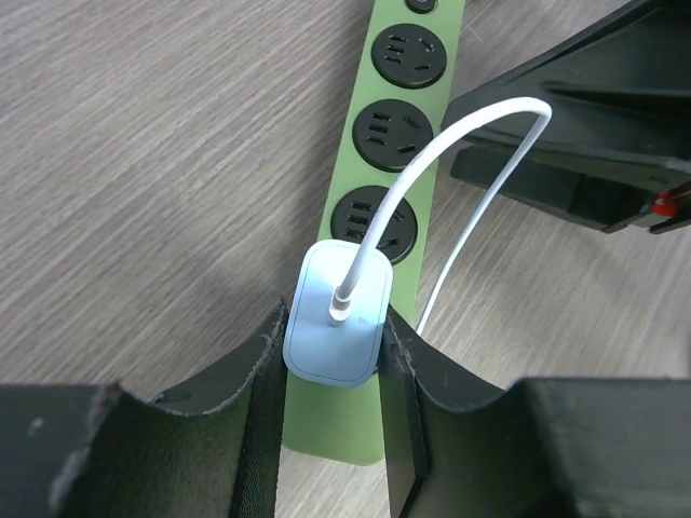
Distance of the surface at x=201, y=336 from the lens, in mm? Roughly 177 millimetres from the viewpoint.
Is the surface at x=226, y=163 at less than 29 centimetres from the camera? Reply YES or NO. YES
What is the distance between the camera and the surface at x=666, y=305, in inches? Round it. The depth is 11 inches.
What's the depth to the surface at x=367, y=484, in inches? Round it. 7 inches from the camera.
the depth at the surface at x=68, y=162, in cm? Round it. Depth: 17 centimetres.
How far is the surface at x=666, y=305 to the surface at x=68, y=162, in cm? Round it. Just about 35 centimetres.
